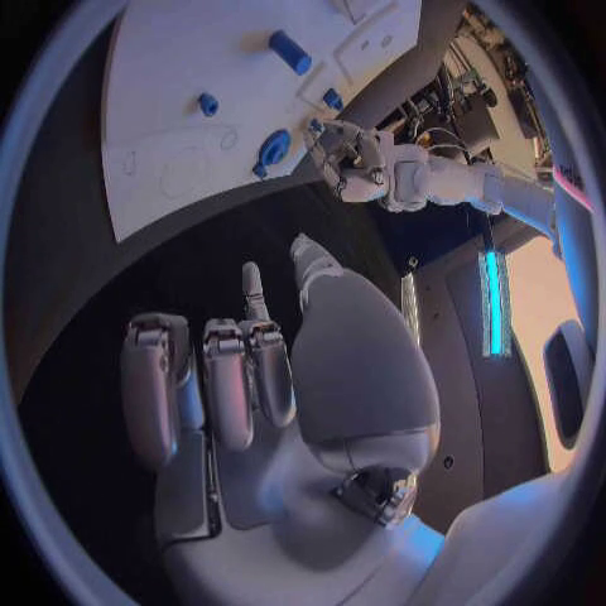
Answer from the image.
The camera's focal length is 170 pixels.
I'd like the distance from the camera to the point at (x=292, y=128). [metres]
Approx. 0.228 metres.
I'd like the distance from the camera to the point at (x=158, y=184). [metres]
Approx. 0.130 metres.
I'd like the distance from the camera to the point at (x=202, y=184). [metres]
Approx. 0.194 metres.
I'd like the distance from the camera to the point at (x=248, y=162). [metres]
Approx. 0.232 metres.
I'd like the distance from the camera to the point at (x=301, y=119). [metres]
Approx. 0.219 metres.
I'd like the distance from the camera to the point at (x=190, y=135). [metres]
Approx. 0.116 metres.
